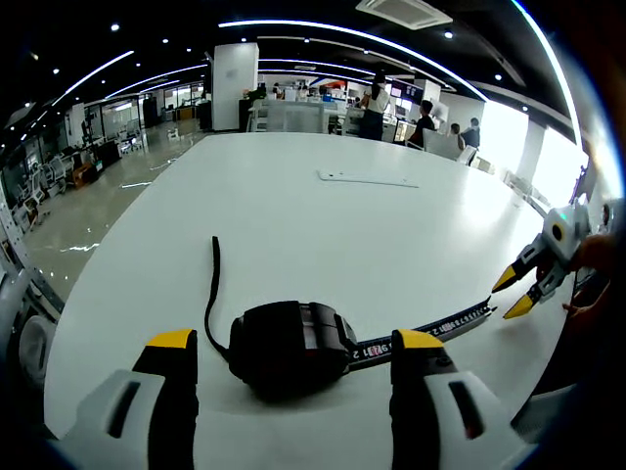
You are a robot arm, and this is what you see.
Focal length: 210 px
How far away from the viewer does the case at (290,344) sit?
0.10 m
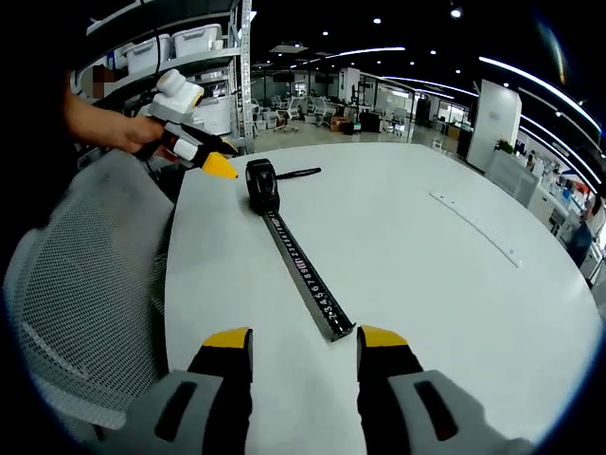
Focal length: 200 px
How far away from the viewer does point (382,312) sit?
0.21 m
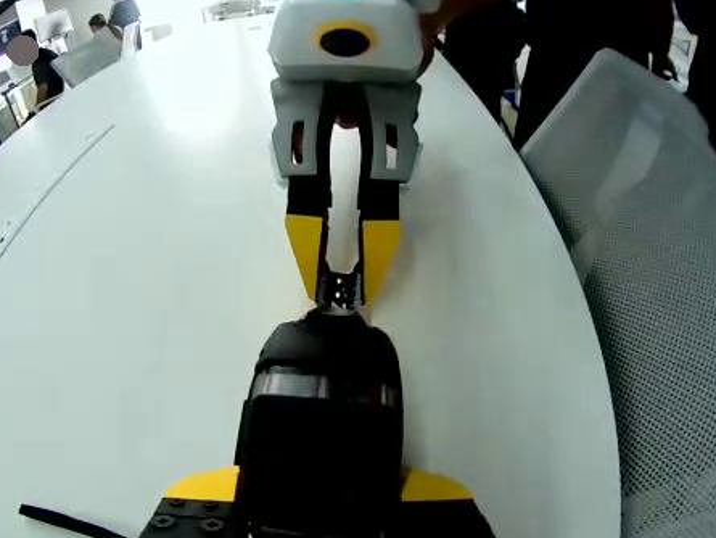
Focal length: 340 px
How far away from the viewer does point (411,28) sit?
0.13 m
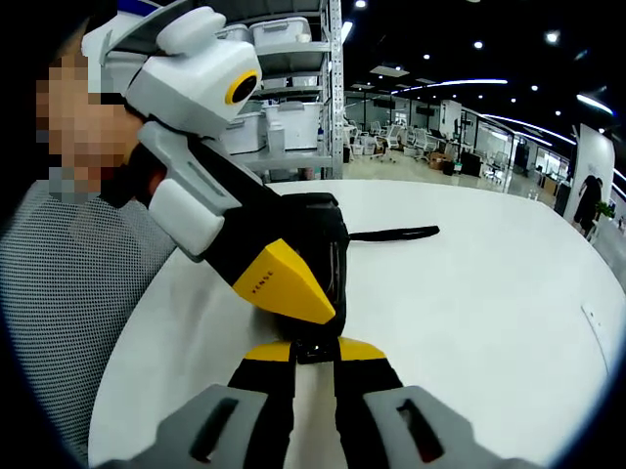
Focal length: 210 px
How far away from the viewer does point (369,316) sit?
0.16 m
